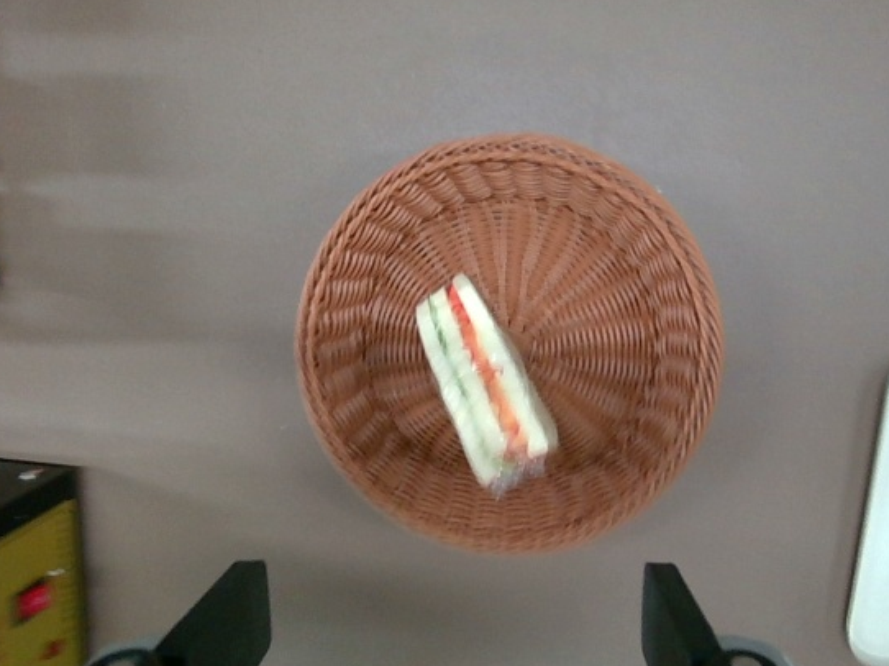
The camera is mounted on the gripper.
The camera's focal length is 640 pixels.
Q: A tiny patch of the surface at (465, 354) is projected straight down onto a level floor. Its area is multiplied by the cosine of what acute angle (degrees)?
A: 48°
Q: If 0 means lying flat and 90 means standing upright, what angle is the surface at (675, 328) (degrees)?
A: 63°
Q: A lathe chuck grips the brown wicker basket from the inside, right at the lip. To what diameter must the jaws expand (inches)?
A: 10.9 inches
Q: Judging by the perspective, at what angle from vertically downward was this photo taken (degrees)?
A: 11°
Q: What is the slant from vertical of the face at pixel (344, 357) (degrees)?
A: 32°
